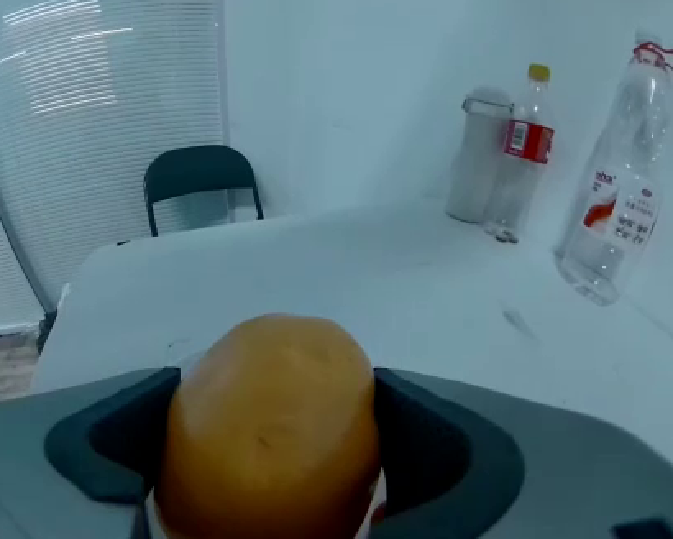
- What's nearer the camera in this picture, the spot at (74, 255) or the spot at (86, 64)? Tell me briefly.
- The spot at (86, 64), I think.
- what depth is the spot at (376, 244) at
Tell me briefly.
- 12.3 inches from the camera.
- I'd like the distance from the camera to the spot at (94, 365). Tell me briefly.
- The depth is 4.7 inches.
- distance camera the spot at (99, 235)
Tell me briefly.
- It's roughly 32.4 inches from the lens.
- The spot at (429, 122) or the spot at (196, 296): which one is farther away from the camera? Tell me briefly.
- The spot at (429, 122) lies farther out.
- Can you measure the spot at (86, 64) to the spot at (94, 365)? Tell me briefly.
- They're about 47.4 inches apart.
- how far between the spot at (74, 255) and the spot at (196, 296)
Tell me briefly.
- Just about 50.1 inches.
